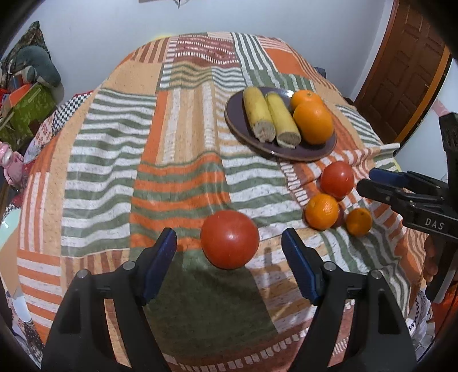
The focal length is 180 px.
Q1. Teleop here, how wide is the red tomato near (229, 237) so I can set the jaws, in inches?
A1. 2 in

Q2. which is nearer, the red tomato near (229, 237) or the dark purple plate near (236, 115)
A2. the red tomato

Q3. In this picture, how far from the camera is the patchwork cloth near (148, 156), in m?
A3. 0.21 m

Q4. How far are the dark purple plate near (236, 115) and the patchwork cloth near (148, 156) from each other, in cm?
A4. 14 cm

